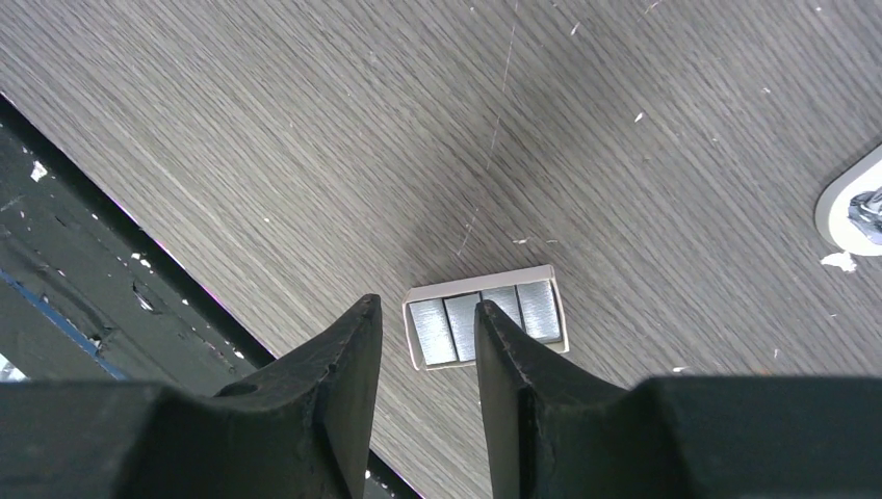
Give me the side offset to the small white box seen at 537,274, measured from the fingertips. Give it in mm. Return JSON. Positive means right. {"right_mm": 39}
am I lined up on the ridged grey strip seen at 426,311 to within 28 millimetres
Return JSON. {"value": true}
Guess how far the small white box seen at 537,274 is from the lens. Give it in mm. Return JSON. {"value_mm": 161}
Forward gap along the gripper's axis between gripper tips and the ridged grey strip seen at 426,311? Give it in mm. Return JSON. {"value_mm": 9}
